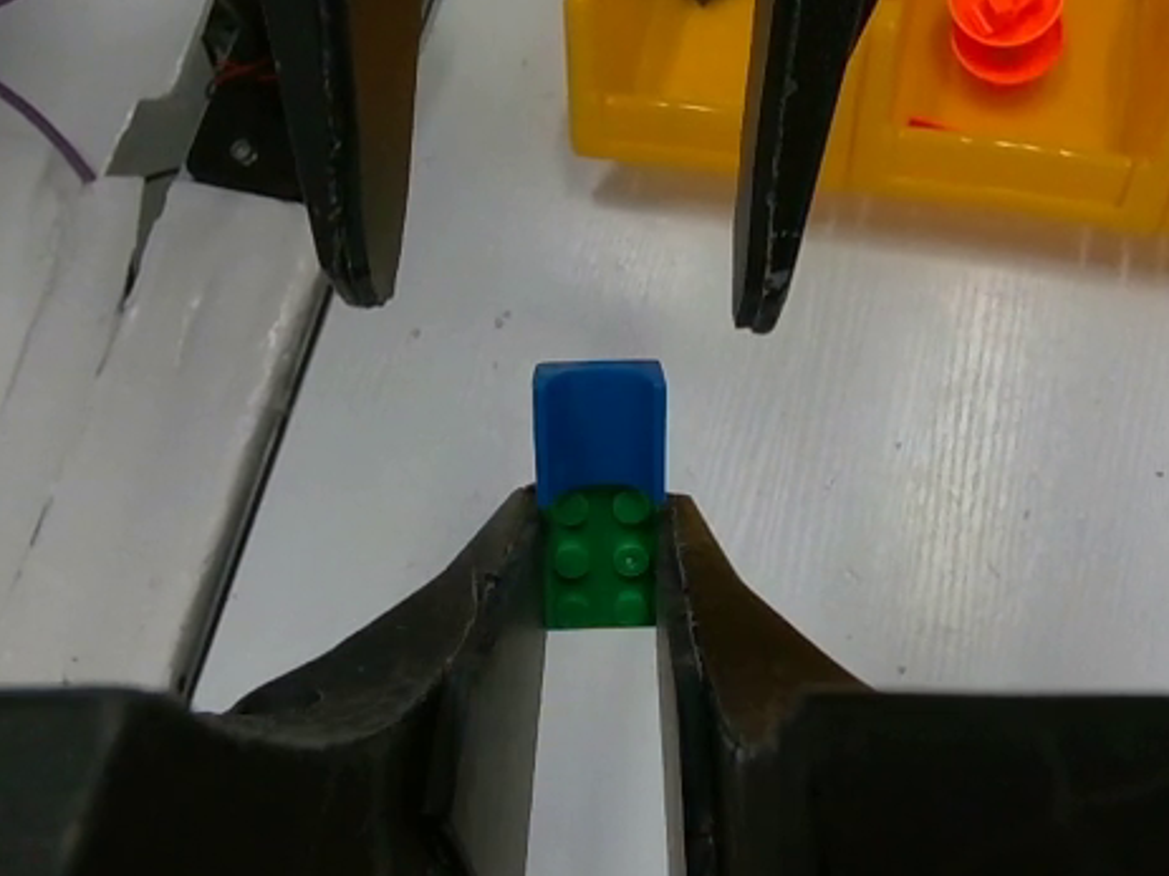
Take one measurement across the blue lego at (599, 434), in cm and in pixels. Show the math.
Actual span ~ 1.6 cm
Endpoints: (537, 436), (665, 433)
Span in the image = sqrt((665 - 537)**2 + (436 - 433)**2) = 128 px
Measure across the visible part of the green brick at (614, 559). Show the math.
Actual span ~ 1.2 cm
Endpoints: (546, 559), (655, 559)
Span in the image = 655 - 546 = 109 px
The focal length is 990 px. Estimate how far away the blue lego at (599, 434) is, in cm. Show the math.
Depth = focal length * actual span / span in the image = 990 * 1.6 / 128 = 12.4 cm
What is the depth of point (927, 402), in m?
0.405
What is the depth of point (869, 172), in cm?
39.9
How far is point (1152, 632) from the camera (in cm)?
36.7
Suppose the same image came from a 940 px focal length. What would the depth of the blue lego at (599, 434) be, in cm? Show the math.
Depth = focal length * actual span / span in the image = 940 * 1.6 / 128 = 11.8 cm
